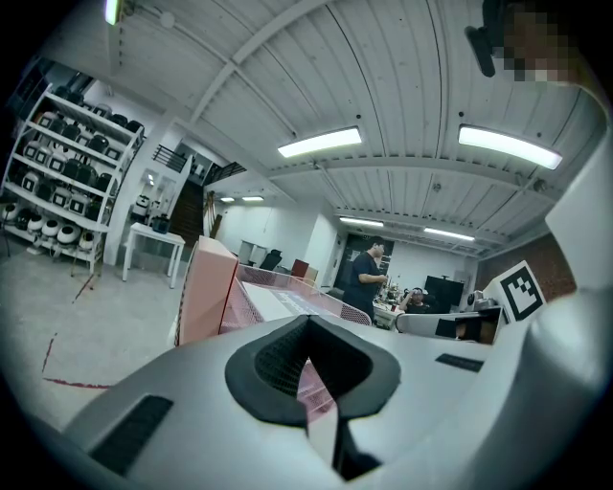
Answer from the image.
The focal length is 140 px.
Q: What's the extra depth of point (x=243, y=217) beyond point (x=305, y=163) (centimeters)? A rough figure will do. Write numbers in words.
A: Two hundred fifty-six centimetres.
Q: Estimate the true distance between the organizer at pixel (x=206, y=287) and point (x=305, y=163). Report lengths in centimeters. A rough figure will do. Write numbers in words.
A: Two hundred ninety-nine centimetres.
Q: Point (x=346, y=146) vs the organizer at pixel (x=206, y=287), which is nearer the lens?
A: The organizer at pixel (x=206, y=287).
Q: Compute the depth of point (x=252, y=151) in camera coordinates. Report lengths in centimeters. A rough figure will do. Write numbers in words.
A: Two hundred sixty-seven centimetres.
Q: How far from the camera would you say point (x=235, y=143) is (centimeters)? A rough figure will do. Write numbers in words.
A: Two hundred forty-four centimetres.
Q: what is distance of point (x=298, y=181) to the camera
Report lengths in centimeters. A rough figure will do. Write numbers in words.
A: Three hundred forty-five centimetres.
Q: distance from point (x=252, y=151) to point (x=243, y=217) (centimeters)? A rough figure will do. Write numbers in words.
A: Two hundred ninety-nine centimetres.
